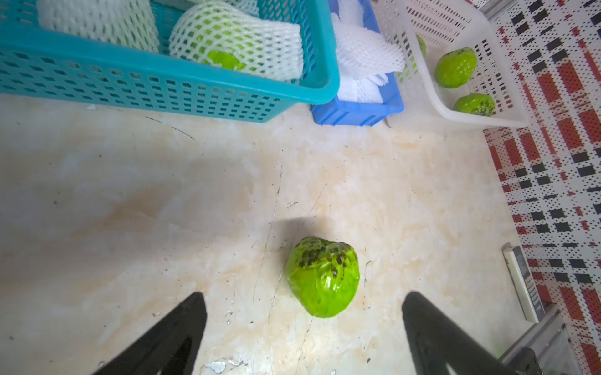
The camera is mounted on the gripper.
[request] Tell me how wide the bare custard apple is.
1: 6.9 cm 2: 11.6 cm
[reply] 1
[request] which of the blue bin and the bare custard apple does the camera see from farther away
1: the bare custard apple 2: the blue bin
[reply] 2
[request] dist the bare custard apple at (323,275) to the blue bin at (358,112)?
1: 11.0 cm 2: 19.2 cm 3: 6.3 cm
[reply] 2
